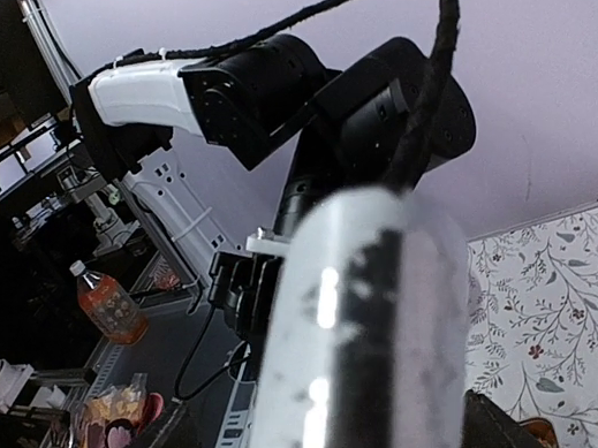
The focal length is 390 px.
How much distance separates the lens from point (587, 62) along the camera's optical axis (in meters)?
0.448

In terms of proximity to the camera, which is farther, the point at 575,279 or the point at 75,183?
the point at 75,183

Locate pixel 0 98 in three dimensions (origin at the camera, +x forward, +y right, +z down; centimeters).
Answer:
(379.3, -377.5, -154.5)

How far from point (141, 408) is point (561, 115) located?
0.806 meters

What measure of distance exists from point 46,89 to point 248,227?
506 mm

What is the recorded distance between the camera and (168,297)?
859 millimetres

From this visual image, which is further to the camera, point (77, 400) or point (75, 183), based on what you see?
point (75, 183)

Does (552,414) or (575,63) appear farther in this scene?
(575,63)

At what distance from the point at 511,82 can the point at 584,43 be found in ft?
0.465

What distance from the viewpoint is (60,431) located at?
1.745ft

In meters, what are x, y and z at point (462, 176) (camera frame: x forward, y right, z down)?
(0.594, 0.264, -0.076)

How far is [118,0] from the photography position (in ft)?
1.698

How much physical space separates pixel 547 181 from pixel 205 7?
0.615 metres

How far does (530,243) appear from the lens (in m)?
0.515

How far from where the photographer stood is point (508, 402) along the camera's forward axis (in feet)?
1.132

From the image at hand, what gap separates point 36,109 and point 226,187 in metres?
0.467

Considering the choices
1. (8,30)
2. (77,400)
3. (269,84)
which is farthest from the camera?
(77,400)

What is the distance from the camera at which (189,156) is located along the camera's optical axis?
2.204 feet

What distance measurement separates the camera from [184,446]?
0.289 feet

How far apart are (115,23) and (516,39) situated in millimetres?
622

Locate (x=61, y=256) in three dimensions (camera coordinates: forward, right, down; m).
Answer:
(3.208, -2.216, 0.302)

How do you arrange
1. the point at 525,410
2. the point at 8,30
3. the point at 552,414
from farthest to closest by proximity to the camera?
the point at 8,30 > the point at 525,410 > the point at 552,414

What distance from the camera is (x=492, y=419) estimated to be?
0.075m
